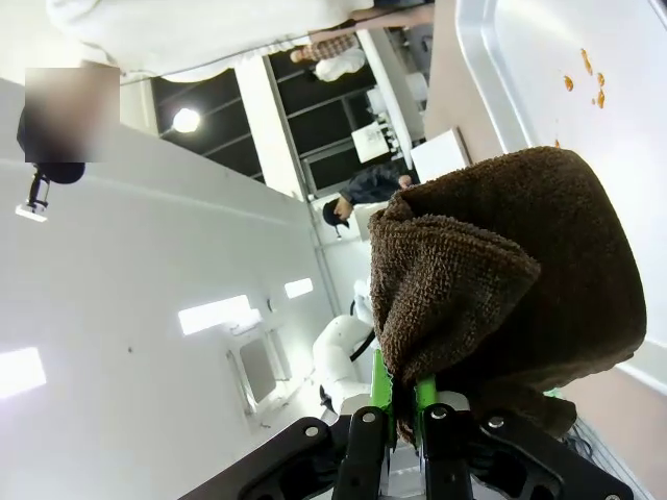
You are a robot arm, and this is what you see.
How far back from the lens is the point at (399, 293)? Roughly 11.7 cm
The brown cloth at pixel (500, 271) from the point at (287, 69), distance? Roughly 683.6 cm
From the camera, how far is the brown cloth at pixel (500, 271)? Roughly 10.2 cm
